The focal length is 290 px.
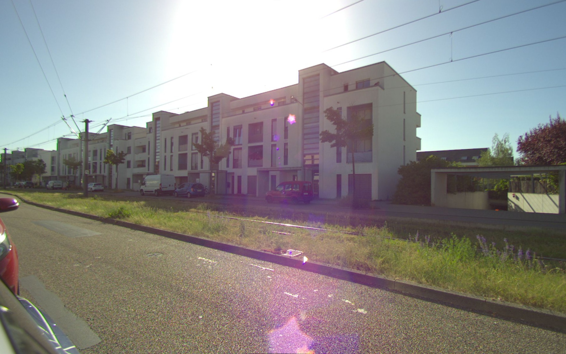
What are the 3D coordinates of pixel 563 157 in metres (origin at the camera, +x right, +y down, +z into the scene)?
(20.67, -1.29, 21.36)

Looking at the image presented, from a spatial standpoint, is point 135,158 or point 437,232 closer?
point 437,232

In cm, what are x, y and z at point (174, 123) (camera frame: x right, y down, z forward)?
(-1746, -850, 4934)

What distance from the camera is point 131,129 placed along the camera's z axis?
2337 inches

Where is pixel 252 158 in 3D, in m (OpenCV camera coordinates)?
(-3.26, -2.06, 36.32)

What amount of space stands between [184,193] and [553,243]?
28.6m

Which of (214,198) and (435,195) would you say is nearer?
(435,195)

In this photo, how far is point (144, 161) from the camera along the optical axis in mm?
58129

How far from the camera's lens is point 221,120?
39.0 m

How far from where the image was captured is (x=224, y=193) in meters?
35.5

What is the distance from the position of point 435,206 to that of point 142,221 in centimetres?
1854

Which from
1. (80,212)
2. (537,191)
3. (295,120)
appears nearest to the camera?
(80,212)

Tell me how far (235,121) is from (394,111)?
18819mm

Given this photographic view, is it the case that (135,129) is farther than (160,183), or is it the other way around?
(135,129)

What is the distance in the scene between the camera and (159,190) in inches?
1329

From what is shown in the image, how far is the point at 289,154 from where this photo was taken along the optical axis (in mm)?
31706

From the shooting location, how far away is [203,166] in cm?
4143

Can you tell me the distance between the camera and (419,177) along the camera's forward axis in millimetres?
21294

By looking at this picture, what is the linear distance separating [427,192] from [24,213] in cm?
2407

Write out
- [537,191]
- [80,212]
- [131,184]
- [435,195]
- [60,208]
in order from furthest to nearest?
1. [131,184]
2. [537,191]
3. [435,195]
4. [60,208]
5. [80,212]

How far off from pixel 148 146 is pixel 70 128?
25.2 m

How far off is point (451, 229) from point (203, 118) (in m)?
40.9

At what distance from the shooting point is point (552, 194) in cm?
2108
